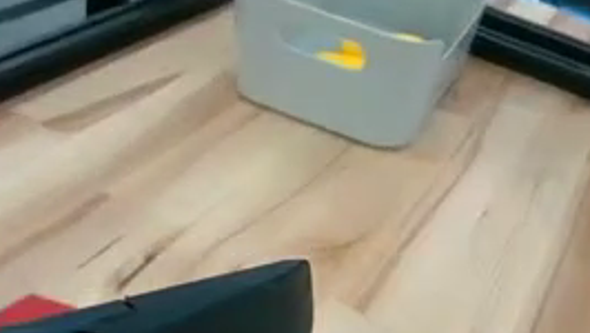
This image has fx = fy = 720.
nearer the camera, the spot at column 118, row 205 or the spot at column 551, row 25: the spot at column 118, row 205
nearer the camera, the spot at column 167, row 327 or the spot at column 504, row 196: the spot at column 167, row 327
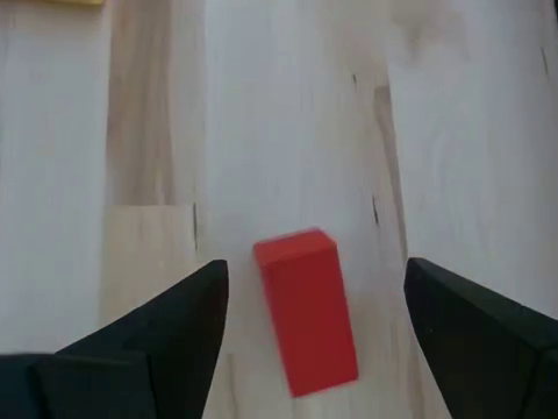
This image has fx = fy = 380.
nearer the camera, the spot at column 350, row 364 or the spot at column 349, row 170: the spot at column 350, row 364
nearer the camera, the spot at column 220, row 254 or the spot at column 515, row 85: the spot at column 220, row 254
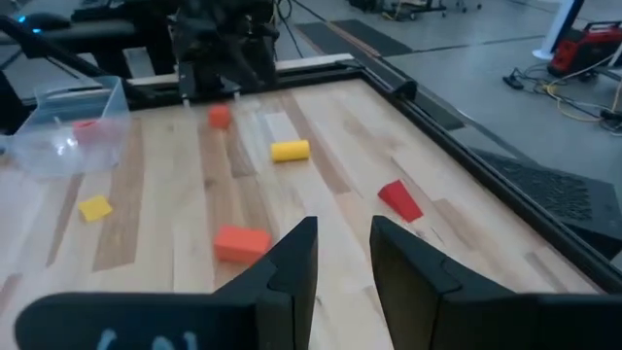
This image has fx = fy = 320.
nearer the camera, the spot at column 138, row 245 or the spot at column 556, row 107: the spot at column 138, row 245
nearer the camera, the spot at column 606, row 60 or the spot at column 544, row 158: the spot at column 544, row 158
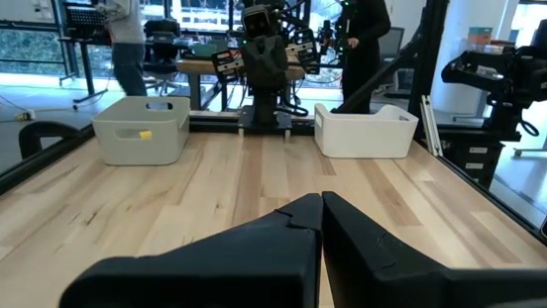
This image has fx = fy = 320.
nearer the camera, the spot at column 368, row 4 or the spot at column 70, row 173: the spot at column 70, row 173
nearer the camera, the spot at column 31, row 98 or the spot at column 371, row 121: the spot at column 371, row 121
